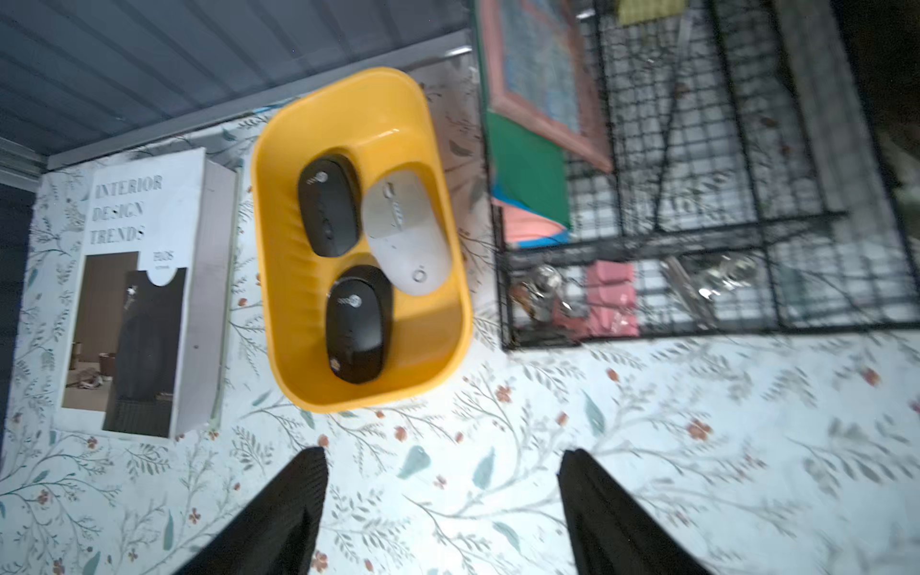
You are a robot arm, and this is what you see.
From the camera's view, relative to the black computer mouse at pixel <327, 186>, the storage box at pixel <148, 316> is on the left.
Vertical direction of the storage box at pixel <148, 316> from the black computer mouse at pixel <327, 186> in the frame: down
The white mouse at pixel <407, 242> sits, compared with the storage box at pixel <148, 316>, to the right in the photo.
